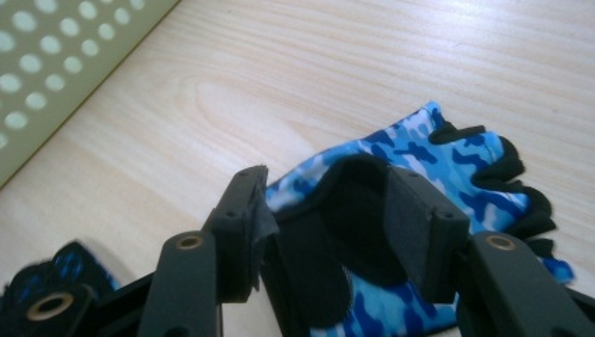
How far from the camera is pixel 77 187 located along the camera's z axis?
0.17 meters

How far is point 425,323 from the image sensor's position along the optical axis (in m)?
0.10

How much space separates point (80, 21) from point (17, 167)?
0.316ft

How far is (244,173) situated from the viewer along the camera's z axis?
9.7cm

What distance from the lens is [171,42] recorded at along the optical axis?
0.21 m

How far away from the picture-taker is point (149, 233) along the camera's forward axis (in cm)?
15.5

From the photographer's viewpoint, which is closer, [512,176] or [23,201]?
[512,176]

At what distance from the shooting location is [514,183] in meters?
0.13

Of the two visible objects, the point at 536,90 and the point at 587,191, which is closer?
the point at 587,191

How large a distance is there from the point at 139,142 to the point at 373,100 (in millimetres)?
138

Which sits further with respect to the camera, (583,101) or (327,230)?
(583,101)

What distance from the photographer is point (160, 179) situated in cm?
16.7

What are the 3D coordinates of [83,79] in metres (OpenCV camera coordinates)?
(-0.137, -0.057, 0.194)

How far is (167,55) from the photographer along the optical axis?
0.687ft

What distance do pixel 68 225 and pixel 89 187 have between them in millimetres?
23

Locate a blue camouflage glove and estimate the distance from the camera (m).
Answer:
(449,150), 0.126 m

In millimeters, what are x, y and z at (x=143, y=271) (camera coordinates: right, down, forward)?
(-74, 50, 146)

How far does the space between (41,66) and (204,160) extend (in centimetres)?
10.8
